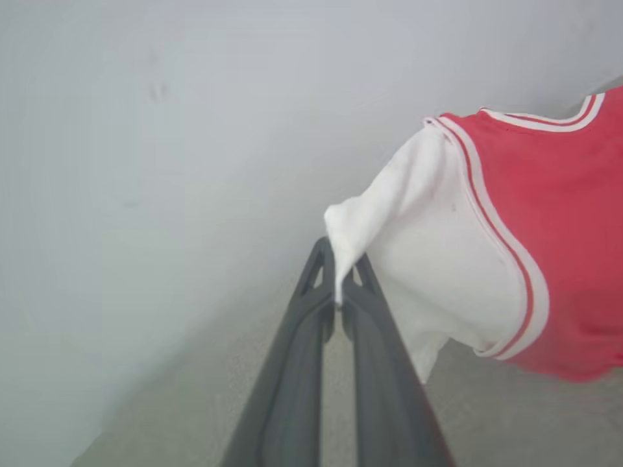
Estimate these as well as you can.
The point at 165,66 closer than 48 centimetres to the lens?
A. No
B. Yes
B. Yes
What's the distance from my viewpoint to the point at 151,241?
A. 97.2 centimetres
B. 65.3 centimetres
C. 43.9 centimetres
C. 43.9 centimetres
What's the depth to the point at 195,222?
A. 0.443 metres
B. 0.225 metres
A. 0.443 metres
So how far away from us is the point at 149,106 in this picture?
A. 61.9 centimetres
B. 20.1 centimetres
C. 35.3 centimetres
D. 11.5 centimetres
C. 35.3 centimetres
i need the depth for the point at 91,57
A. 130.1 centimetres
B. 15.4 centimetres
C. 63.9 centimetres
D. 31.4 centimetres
D. 31.4 centimetres
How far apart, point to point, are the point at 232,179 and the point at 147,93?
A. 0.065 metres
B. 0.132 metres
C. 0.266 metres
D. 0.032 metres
B. 0.132 metres
